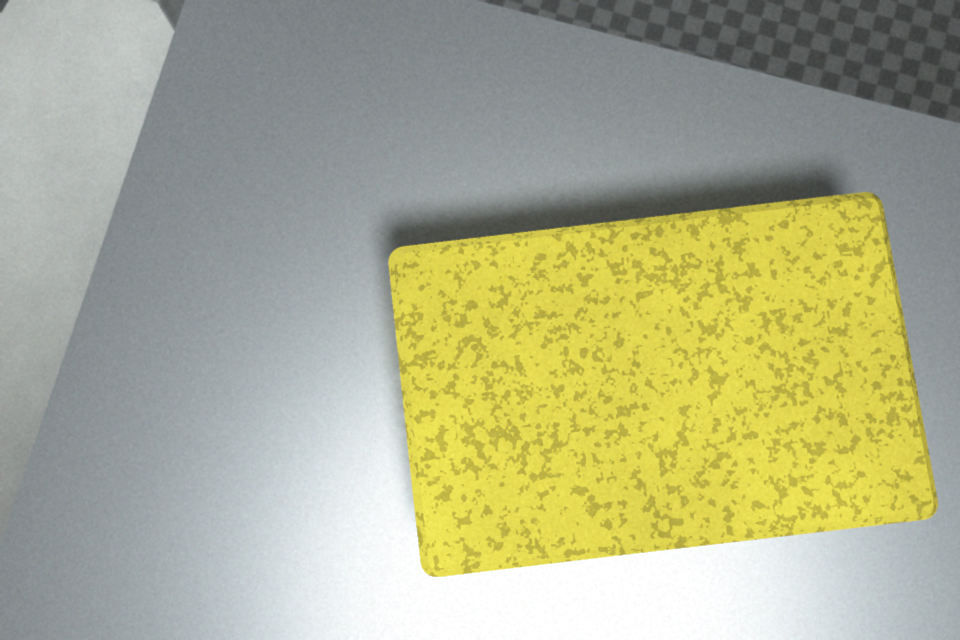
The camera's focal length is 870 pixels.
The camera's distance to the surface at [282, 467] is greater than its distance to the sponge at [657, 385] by 0.03 metres.
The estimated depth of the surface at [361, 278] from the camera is 0.22 metres.
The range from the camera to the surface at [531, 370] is 0.18 metres.
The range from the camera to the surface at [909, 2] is 1.48 metres.
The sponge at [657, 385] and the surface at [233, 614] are 0.12 metres apart.
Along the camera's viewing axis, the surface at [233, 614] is 0.21 metres out.
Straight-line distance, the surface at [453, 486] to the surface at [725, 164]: 0.11 metres.
